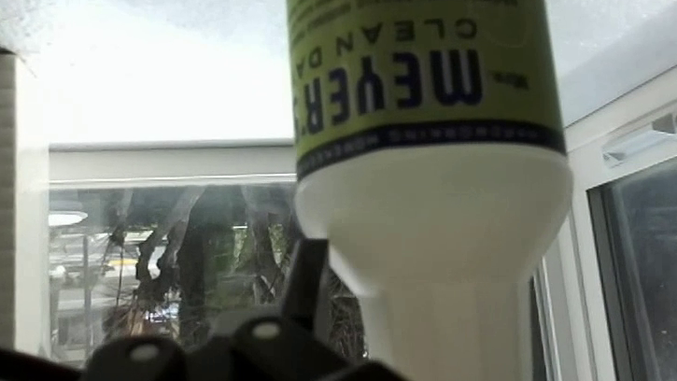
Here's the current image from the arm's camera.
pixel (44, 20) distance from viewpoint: 309 mm
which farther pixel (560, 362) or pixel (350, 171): pixel (560, 362)
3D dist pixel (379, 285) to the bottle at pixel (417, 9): 62 mm
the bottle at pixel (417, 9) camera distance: 150 mm
